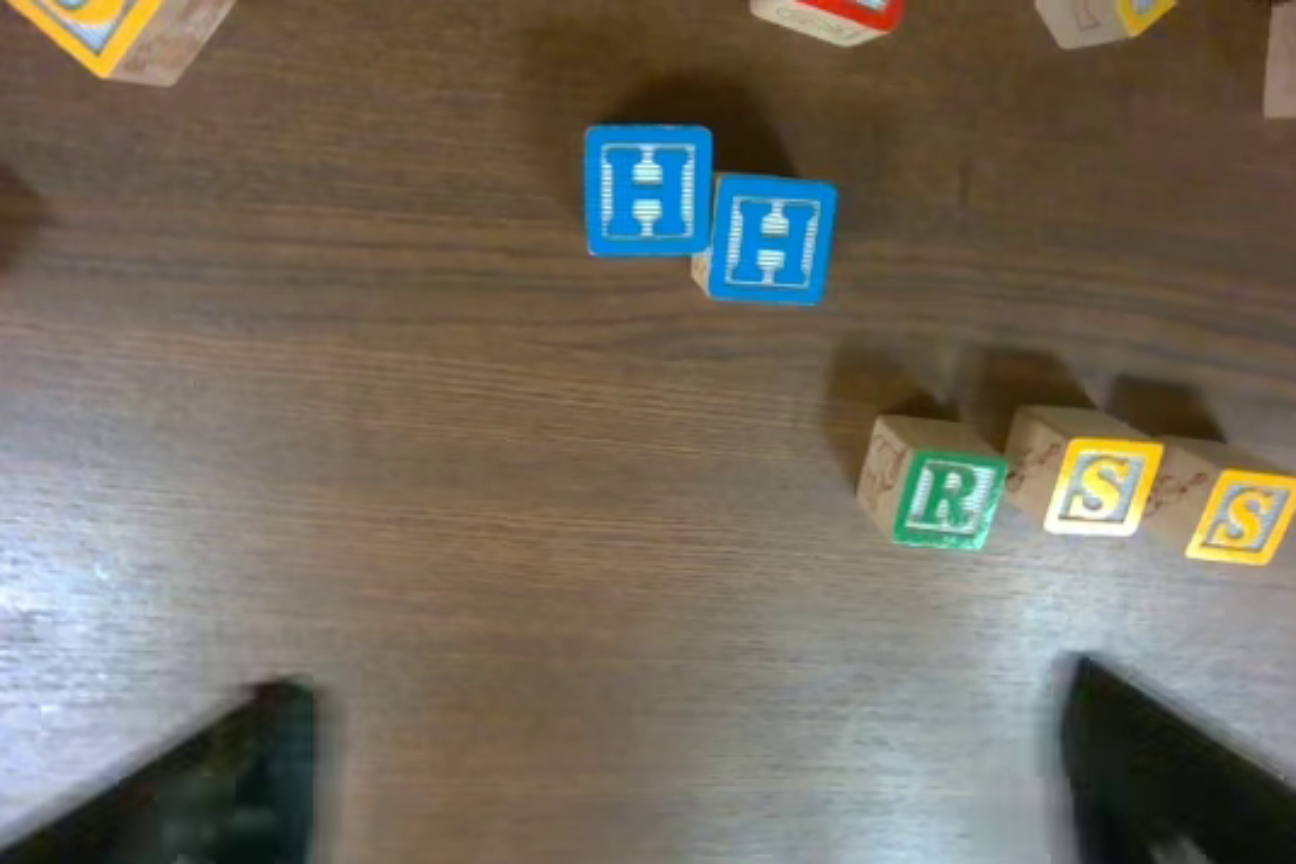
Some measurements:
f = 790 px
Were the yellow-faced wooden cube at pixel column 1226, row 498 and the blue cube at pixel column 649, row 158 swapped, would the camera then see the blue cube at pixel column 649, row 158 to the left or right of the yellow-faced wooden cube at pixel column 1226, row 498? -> right
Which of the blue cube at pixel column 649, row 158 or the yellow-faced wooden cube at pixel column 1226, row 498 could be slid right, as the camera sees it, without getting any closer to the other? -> the yellow-faced wooden cube
